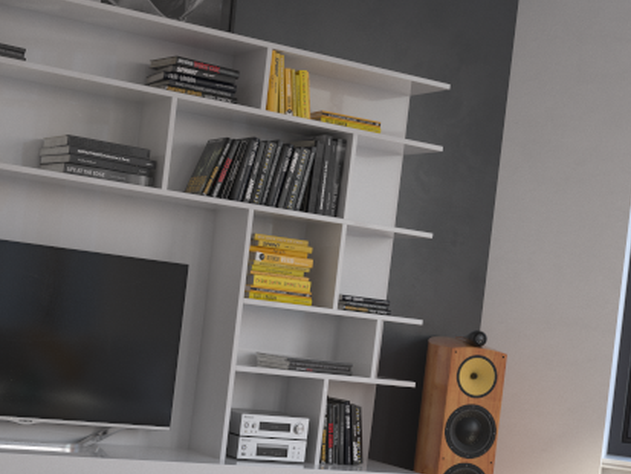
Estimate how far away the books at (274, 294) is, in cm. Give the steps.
Opposite edges: (245, 291), (311, 299)
Real size ≈ 25.7 cm
Size in the image = √((311 - 245)² + (299 - 291)²) = 66 px
Focal length ≈ 1350 px
Depth = focal length · real size / size in the image = 1350 · 25.7 / 66 = 525.7 cm
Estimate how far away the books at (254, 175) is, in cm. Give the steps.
Opposite edges: (261, 141), (250, 202)
Real size ≈ 23.4 cm
Size in the image = √((261 - 250)² + (202 - 141)²) = 62 px
Depth = focal length · real size / size in the image = 1350 · 23.4 / 62 = 509.5 cm
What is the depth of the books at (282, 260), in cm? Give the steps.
Opposite edges: (251, 255), (313, 264)
Real size ≈ 24.5 cm
Size in the image = √((313 - 251)² + (264 - 255)²) = 63 px
Depth = focal length · real size / size in the image = 1350 · 24.5 / 63 = 525.0 cm
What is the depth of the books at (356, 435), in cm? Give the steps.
Opposite edges: (356, 404), (357, 465)
Real size ≈ 24.4 cm
Size in the image = √((357 - 356)² + (465 - 404)²) = 61 px
Depth = focal length · real size / size in the image = 1350 · 24.4 / 61 = 540.0 cm
